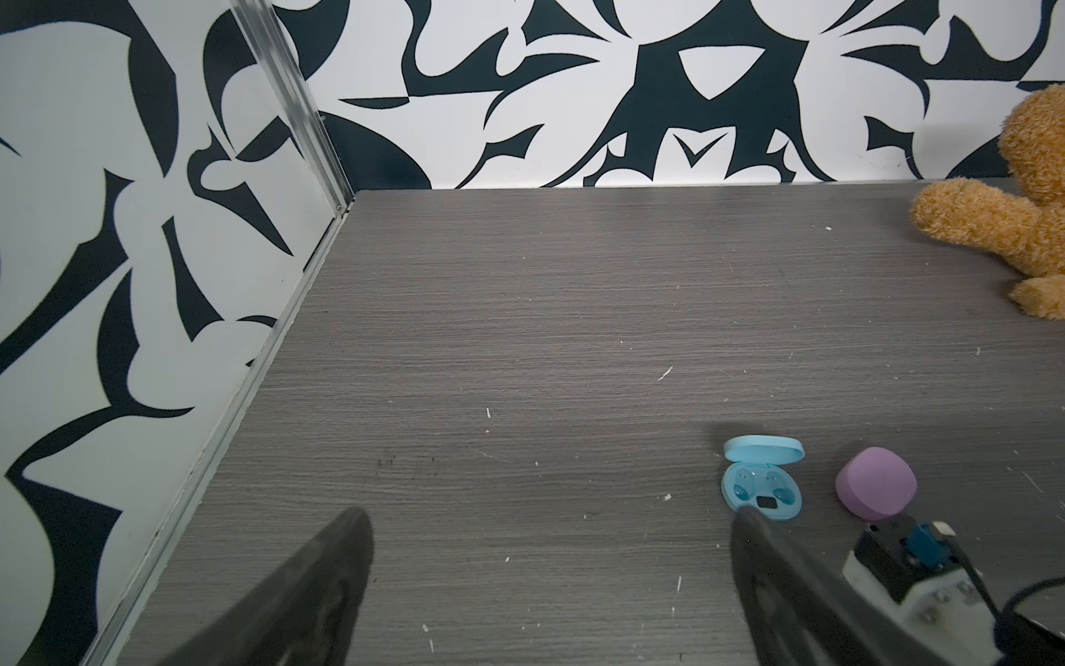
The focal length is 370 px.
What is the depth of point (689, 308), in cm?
44.7
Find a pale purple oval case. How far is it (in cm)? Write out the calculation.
Location: (874, 482)
Endpoints: (851, 511), (902, 459)
Size in the image = √((902 − 851)² + (511 − 459)²) = 73 px
Physical size ≈ 6.0 cm
Distance = focal length × physical size ÷ size in the image = 370 × 6.0 ÷ 73 = 30.4 cm
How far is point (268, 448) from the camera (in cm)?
34.7
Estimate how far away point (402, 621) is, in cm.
26.7
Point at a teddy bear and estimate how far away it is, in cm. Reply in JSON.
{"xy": [963, 211], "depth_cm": 46.7}
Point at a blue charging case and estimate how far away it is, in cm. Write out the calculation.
Location: (756, 484)
Endpoints: (723, 475), (793, 479)
Size in the image = √((793 − 723)² + (479 − 475)²) = 70 px
Physical size ≈ 5.5 cm
Distance = focal length × physical size ÷ size in the image = 370 × 5.5 ÷ 70 = 29.1 cm
